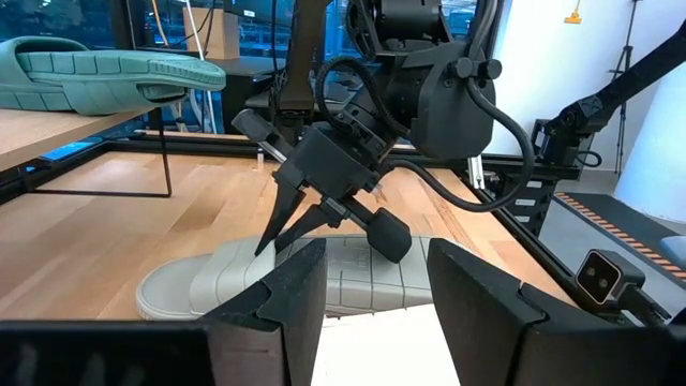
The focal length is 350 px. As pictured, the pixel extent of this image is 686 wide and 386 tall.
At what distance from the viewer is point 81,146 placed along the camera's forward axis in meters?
0.675

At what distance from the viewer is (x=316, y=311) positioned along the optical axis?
8.9 centimetres

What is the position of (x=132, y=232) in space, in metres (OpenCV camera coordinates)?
(-0.272, 0.044, 0.438)

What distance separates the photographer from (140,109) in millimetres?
377

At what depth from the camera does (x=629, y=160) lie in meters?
2.562

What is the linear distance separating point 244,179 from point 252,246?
31.5cm

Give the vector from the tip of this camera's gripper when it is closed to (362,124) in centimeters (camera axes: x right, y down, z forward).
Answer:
(0.3, -7.9, 17.7)

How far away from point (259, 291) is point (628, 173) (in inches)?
127.43

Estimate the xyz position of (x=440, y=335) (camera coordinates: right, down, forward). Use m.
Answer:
(0.062, 0.092, 0.230)

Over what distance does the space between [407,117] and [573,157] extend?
25.87 inches

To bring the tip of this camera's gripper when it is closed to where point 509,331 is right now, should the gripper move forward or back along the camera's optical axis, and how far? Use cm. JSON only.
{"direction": "back", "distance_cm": 4.9}

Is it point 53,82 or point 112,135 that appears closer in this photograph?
point 53,82

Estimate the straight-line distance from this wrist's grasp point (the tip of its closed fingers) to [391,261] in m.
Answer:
0.219

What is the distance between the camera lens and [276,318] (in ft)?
0.200

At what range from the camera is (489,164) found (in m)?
0.768

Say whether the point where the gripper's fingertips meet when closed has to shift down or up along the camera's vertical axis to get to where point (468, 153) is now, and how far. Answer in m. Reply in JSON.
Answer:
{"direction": "up", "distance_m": 0.052}

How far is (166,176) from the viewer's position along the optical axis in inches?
20.80

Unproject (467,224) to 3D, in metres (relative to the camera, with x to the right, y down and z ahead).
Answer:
(0.188, 0.042, 0.538)

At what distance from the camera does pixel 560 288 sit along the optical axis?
1.326 feet

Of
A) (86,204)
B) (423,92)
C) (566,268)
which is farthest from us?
(86,204)

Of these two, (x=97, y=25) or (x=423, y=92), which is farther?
(x=97, y=25)

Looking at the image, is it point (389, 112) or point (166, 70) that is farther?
point (166, 70)

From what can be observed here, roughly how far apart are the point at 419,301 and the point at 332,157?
14.5 cm

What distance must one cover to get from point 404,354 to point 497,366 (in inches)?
6.49

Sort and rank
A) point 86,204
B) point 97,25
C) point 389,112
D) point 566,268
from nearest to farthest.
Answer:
point 389,112 → point 566,268 → point 86,204 → point 97,25

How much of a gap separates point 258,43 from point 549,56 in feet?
8.180

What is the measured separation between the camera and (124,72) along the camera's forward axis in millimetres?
332
